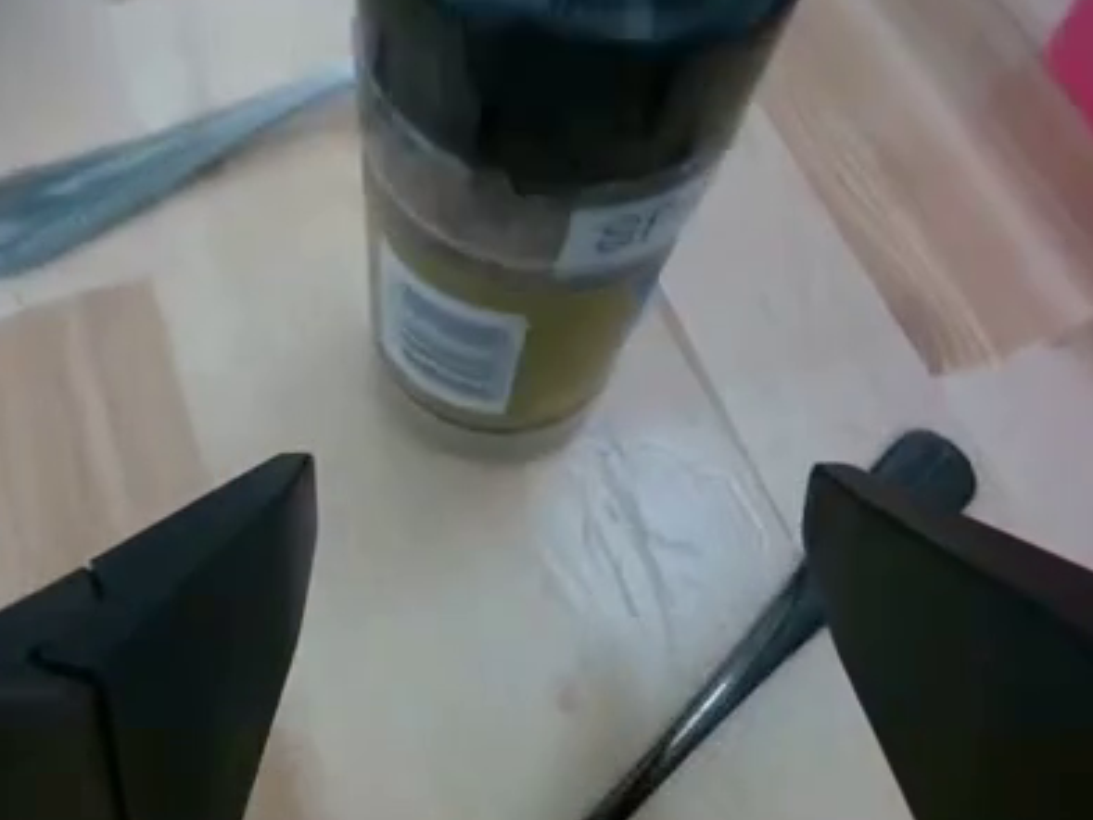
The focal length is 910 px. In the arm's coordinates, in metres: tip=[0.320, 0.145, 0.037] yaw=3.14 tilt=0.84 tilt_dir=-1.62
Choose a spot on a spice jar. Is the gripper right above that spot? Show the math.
Spice jar: at (571, 129)
Spot straight below the gripper: (528, 586)
Gap right in the image ≈ -0.005 m (measured in the arm's xy plane; from this camera angle, the point appears right of the landing spot)
Gap up in the image ≈ 0.021 m
Image right, in the arm's axes = (cos(yaw), sin(yaw)) = (cos(3.14), sin(3.14)) = (-1.000, 0.002)
Image up, in the arm's axes = (-sin(yaw), cos(yaw)) = (-0.002, -1.000)
Move = gap right × image right + gap up × image up = -0.005 × (-1.000, 0.002) + 0.021 × (-0.002, -1.000) = (0.005, -0.021) m
Target = tip + move = (0.320, 0.145) + (0.005, -0.021) = (0.325, 0.124) m
Distance to move = √(0.005² + (-0.021)²) = 0.022 m
Lined up (within 0.02 m)? 0.022 ≥ 0.02, so no
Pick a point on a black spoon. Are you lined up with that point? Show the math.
Black spoon: at (760, 649)
Spot straight below the gripper: (528, 586)
Gap right in the image ≈ 0.040 m
Gap up in the image ≈ -0.010 m
Image right, in the arm's axes = (cos(yaw), sin(yaw)) = (cos(3.14), sin(3.14)) = (-1.000, 0.002)
Image up, in the arm's axes = (-sin(yaw), cos(yaw)) = (-0.002, -1.000)
Move = gap right × image right + gap up × image up = 0.040 × (-1.000, 0.002) + (-0.010) × (-0.002, -1.000) = (-0.040, 0.010) m
Target = tip + move = (0.320, 0.145) + (-0.040, 0.010) = (0.280, 0.155) m
Distance to move = √((-0.040)² + 0.010²) = 0.041 m
Lined up (within 0.02 m)? 0.041 ≥ 0.02, so no
